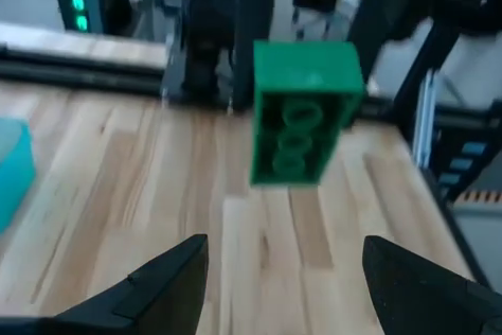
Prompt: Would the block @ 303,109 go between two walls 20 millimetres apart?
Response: No

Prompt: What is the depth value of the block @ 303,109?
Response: 11.9 centimetres

